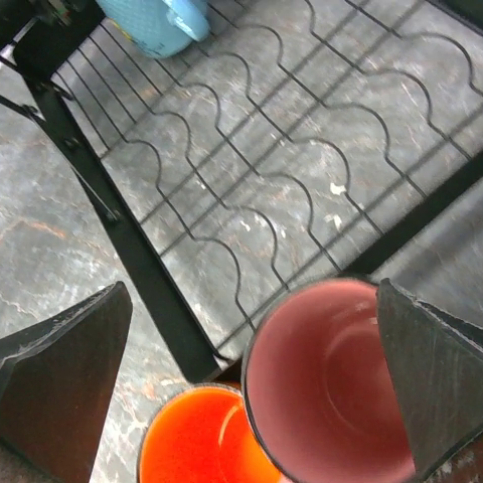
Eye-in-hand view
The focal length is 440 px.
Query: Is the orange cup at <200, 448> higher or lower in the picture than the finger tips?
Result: The orange cup at <200, 448> is lower in the picture.
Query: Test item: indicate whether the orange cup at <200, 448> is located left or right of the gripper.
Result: Confirmed: left.
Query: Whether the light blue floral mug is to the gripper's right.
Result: no
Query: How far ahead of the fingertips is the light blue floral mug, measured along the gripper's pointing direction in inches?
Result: 11.6in forward.
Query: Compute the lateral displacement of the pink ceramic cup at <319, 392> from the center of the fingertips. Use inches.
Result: From here, 1.5in right.
